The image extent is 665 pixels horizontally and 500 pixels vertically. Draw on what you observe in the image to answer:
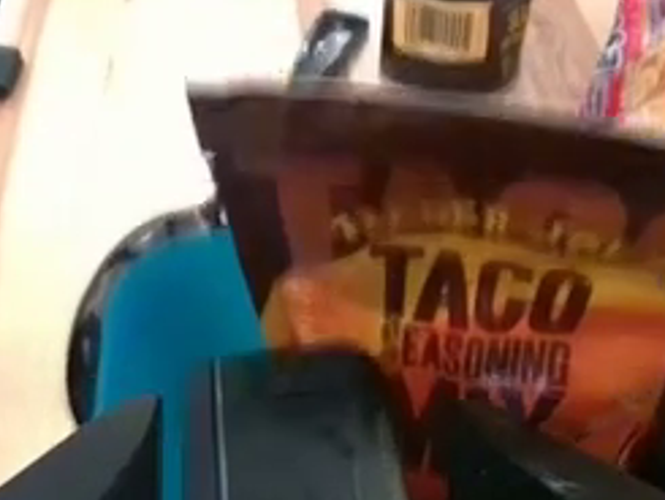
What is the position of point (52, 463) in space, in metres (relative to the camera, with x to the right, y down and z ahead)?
(-0.026, 0.020, 0.080)

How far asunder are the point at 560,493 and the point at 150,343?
9.7 centimetres

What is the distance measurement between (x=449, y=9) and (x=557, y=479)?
226 millimetres

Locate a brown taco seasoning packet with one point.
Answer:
(527,308)

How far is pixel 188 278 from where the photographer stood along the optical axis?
6.68 inches

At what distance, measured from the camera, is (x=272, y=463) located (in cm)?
11.8

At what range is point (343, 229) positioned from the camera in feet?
0.426

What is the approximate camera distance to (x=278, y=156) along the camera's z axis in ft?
0.396

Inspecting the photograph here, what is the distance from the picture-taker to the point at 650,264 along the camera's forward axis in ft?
0.391

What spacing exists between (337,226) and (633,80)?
16.5 cm

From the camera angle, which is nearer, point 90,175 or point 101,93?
point 90,175

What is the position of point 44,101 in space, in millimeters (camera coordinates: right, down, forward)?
(-107, -55, 319)

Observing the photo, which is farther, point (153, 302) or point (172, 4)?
point (172, 4)

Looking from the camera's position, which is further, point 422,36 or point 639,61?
point 422,36

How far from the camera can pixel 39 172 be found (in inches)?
11.45

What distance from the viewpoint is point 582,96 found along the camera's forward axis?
0.314 metres

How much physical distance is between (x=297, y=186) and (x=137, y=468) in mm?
52

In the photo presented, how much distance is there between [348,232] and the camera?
13.0 cm
